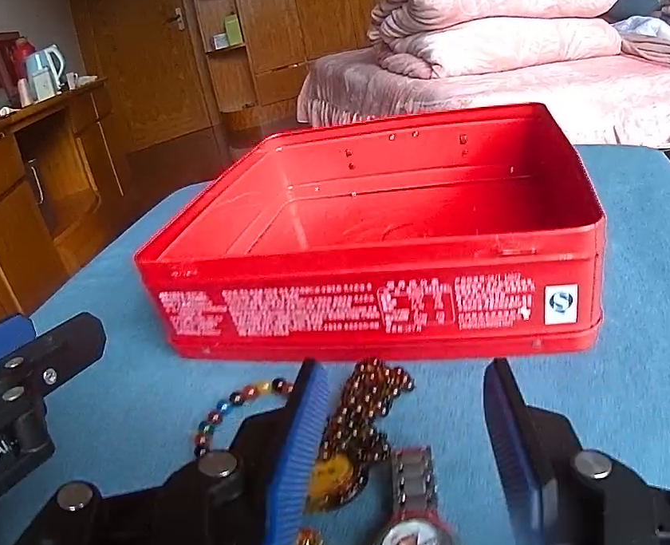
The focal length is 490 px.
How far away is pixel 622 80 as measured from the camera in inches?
38.54

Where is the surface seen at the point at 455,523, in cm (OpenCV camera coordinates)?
(4.1, 9.3, 15.9)

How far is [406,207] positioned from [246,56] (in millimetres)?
3392

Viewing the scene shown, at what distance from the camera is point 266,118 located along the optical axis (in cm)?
343.5

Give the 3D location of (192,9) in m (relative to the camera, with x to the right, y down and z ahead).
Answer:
(-1.172, -2.002, 3.325)

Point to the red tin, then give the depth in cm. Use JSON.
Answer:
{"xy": [373, 282], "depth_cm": 22.3}

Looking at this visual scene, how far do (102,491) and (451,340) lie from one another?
0.19 meters

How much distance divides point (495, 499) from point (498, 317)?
0.281 ft

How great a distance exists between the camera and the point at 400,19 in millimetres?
1200

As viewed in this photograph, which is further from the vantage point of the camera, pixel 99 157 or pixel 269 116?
pixel 269 116

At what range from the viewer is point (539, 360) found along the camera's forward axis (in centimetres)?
22.0

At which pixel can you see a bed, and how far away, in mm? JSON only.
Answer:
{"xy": [573, 91], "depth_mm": 952}

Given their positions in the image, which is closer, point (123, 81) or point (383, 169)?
point (383, 169)

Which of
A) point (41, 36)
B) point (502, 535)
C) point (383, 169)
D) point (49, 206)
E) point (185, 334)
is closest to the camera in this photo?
point (502, 535)

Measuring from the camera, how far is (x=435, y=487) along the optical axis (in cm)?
17.0

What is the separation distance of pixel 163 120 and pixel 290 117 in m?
1.14

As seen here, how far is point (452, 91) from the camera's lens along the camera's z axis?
3.309 feet

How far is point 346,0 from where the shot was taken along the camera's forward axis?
3147mm

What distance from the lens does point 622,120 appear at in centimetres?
98.3
